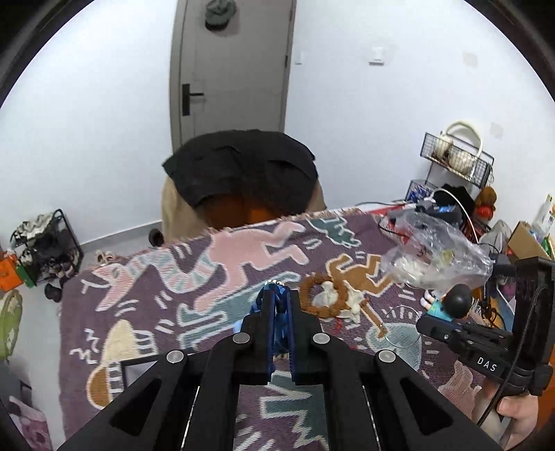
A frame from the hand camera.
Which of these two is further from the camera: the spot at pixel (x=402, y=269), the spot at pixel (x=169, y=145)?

The spot at pixel (x=169, y=145)

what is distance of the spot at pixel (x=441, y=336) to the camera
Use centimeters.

15 cm

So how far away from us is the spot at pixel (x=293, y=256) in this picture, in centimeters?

43 cm

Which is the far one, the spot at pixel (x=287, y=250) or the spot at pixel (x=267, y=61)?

The spot at pixel (x=267, y=61)

